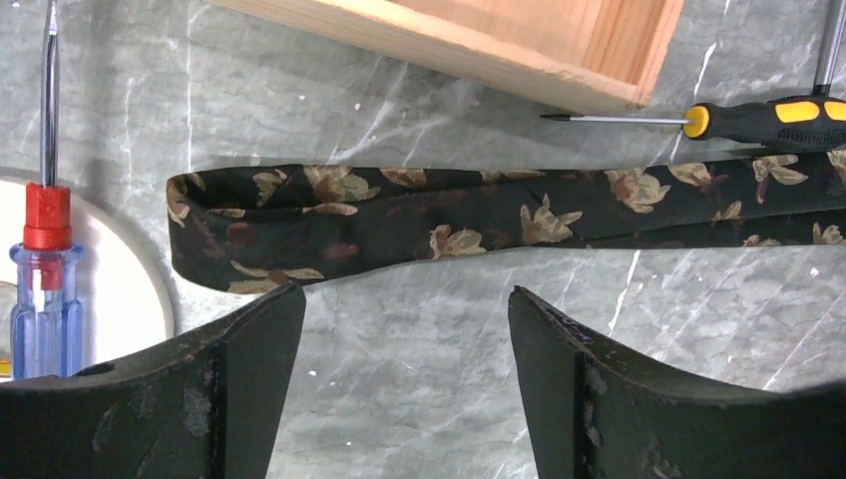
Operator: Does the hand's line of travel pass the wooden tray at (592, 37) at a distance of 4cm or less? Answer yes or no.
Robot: No.
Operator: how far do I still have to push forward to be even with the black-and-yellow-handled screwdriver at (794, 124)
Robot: About 8.6cm.
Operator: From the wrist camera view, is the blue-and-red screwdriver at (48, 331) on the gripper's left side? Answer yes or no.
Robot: Yes.
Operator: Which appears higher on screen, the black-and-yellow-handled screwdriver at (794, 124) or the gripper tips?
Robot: The black-and-yellow-handled screwdriver at (794, 124).
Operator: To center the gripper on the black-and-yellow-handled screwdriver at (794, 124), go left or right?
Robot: Right.
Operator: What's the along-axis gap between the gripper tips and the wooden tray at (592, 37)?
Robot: About 10.8cm.
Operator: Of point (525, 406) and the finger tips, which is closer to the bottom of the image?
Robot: Point (525, 406).
